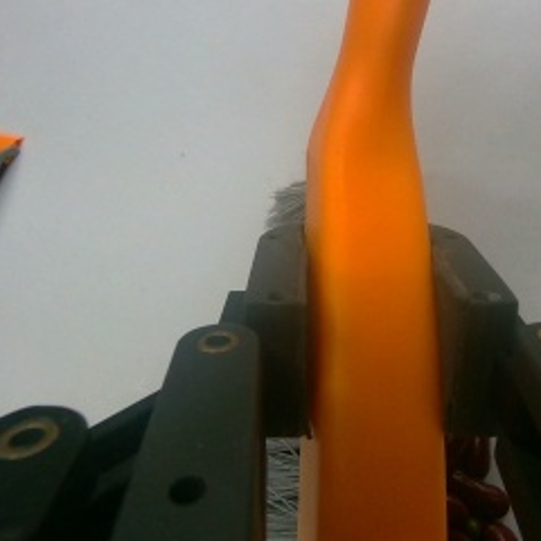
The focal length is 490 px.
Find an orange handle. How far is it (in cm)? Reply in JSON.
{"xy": [373, 456], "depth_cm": 7.6}
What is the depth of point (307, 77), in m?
0.185
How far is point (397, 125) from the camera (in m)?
0.086
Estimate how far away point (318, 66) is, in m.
0.185
